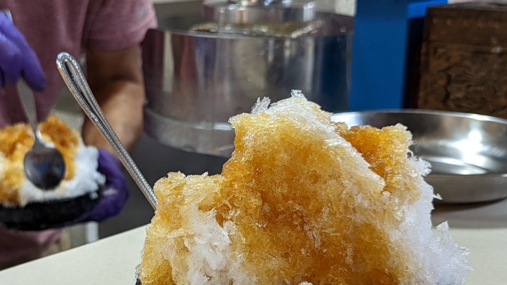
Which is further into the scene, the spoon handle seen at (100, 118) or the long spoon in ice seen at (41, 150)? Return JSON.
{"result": "long spoon in ice"}
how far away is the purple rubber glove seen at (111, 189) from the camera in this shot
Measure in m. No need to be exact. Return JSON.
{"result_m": 0.95}
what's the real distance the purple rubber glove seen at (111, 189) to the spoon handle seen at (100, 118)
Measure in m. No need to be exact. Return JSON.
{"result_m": 0.41}
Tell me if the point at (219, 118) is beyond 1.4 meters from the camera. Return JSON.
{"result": false}
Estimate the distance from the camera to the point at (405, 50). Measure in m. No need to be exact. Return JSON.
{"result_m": 0.96}
